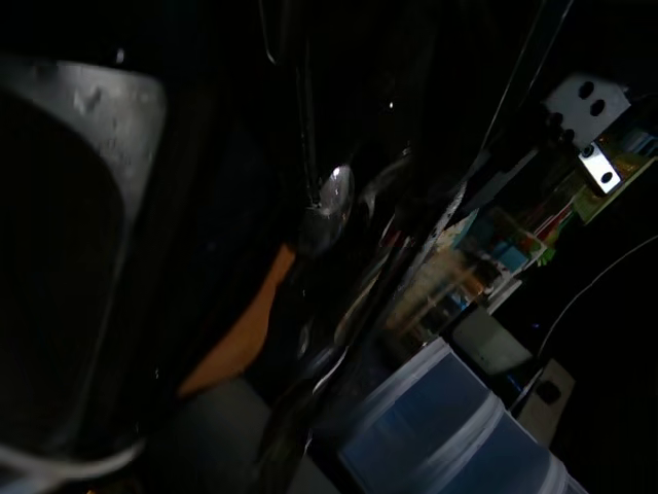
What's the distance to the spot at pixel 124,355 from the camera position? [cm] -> Approx. 28.2 cm
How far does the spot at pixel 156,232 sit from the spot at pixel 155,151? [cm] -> Approx. 5.0 cm
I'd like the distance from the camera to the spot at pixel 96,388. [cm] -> Approx. 30.6 cm
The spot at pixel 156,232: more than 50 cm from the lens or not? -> No
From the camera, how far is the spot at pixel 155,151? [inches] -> Approx. 7.4 in
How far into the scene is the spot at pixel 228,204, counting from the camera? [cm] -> Approx. 21.6 cm
